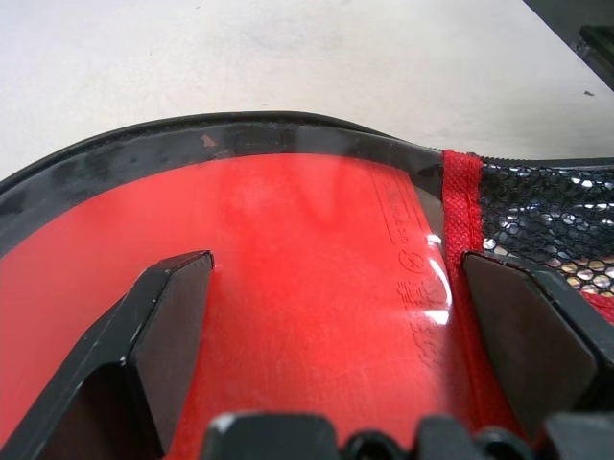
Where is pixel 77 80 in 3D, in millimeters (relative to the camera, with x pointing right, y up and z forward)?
(-130, 86, 212)

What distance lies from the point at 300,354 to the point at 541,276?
0.190 feet

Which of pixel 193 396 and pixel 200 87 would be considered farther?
pixel 200 87

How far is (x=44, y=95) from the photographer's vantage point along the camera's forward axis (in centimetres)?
20.2

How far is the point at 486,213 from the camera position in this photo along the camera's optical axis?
117mm

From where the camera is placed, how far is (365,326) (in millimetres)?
101

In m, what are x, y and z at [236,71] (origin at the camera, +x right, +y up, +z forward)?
(-0.041, 0.094, 0.219)

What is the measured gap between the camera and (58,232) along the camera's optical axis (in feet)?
0.381

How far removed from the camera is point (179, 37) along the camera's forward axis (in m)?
0.248

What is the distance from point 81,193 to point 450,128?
0.526ft

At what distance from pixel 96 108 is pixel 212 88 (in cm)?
6.1

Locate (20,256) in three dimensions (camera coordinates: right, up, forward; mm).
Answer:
(-85, -7, 111)

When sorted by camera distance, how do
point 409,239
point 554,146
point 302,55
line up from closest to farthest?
1. point 409,239
2. point 554,146
3. point 302,55

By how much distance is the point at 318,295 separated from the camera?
0.349ft

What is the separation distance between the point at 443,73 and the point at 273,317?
186 millimetres

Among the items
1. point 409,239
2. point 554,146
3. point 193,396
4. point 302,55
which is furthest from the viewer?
point 302,55

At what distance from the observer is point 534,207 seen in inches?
4.53

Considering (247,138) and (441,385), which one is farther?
(247,138)

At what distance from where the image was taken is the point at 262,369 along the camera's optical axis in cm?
9.5

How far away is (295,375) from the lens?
0.309ft

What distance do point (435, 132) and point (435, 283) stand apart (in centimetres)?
10.0

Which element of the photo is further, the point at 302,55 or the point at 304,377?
the point at 302,55

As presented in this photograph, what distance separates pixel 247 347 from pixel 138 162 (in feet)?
0.254
